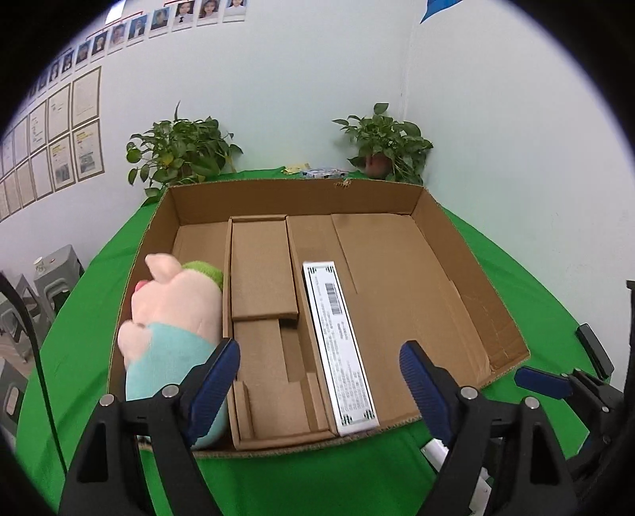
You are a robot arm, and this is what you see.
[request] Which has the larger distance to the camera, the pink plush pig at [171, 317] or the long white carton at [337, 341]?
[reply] The long white carton
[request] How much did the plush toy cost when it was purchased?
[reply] The photo does not show what the plush toy cost.
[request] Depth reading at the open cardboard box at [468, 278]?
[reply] 12.6 inches
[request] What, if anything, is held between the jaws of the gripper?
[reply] Nothing appears to be held.
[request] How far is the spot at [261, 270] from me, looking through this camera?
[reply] 10.7 inches
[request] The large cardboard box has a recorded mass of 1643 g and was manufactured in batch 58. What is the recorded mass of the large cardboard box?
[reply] The recorded mass of the large cardboard box is 1643 g.
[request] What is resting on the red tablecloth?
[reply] The tablecloth is green, not red; a cardboard box rests on it.
